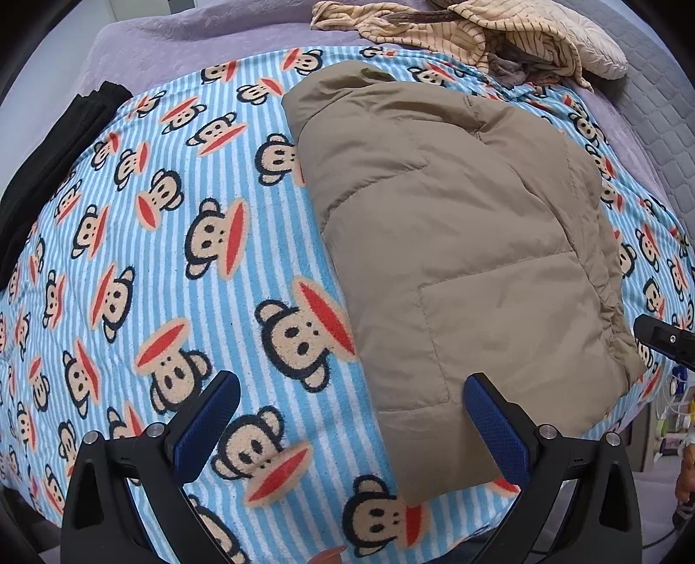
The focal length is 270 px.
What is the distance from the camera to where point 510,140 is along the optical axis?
0.18 m

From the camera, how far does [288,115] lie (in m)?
0.24

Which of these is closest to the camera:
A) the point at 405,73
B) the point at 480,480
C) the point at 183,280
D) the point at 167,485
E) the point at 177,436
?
the point at 167,485

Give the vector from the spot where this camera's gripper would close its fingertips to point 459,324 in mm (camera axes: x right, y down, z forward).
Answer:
(62, -18, 10)

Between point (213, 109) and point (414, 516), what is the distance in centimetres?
60.6

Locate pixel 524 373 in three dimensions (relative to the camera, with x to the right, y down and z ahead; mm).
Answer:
(104, 47, 129)

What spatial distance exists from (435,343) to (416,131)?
6.43 inches

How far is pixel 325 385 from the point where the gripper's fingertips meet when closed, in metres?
0.10

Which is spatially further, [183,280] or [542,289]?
[183,280]

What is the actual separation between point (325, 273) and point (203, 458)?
0.20 m

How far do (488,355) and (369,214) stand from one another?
115 mm

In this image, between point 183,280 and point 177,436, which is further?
point 183,280

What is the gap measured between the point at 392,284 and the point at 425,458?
0.11 m

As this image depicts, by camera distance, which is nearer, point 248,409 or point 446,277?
point 446,277

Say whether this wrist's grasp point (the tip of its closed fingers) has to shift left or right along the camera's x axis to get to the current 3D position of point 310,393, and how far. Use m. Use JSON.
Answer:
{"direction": "left", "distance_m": 0.033}

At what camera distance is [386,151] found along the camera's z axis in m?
0.18

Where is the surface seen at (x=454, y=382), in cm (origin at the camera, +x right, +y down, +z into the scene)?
(5.7, 4.7, 13.1)

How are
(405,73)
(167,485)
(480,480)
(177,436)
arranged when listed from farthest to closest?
(405,73), (480,480), (177,436), (167,485)

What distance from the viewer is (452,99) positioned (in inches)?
7.46

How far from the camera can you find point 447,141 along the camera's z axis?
0.18 m

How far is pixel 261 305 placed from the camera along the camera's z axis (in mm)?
243

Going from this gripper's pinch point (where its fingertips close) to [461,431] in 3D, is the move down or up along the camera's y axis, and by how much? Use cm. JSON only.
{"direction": "down", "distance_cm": 4.0}

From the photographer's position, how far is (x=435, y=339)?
0.463 ft

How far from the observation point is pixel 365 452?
20.1 cm

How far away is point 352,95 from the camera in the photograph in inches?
7.89

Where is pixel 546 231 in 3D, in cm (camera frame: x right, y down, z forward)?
(14.1, -4.5, 14.9)

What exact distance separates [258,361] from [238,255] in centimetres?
10.9
